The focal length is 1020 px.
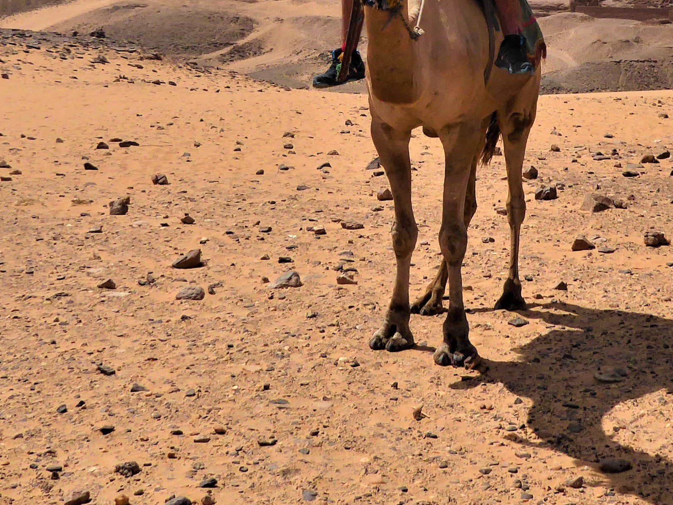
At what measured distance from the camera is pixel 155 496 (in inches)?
185

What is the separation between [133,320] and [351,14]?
8.14 feet

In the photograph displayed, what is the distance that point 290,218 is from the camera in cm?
976

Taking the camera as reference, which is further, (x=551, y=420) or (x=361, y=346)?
(x=361, y=346)

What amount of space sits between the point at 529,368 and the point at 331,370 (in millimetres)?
1182

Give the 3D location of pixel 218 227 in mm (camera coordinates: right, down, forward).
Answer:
(-1052, -229, 9360)

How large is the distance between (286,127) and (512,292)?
814cm

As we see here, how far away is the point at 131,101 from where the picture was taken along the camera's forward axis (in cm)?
1626

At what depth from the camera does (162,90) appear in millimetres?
17924

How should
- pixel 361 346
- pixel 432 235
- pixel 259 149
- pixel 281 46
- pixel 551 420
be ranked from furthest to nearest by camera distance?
pixel 281 46
pixel 259 149
pixel 432 235
pixel 361 346
pixel 551 420

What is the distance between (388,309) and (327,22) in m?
38.7

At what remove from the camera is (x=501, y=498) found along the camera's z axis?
15.2ft

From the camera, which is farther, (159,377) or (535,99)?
(535,99)

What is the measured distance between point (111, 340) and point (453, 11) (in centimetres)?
294

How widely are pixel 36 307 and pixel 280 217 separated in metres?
3.09

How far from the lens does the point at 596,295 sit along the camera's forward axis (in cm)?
738

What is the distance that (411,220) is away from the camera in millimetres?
6610

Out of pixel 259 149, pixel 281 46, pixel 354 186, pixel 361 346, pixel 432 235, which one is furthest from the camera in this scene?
pixel 281 46

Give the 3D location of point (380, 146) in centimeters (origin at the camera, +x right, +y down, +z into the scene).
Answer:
(28, -67, 637)

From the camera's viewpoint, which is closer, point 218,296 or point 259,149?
point 218,296

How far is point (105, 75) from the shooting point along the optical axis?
19595 millimetres

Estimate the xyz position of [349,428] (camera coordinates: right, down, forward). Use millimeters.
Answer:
(72, 905, 5366)

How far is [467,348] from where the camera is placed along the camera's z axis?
6239 millimetres
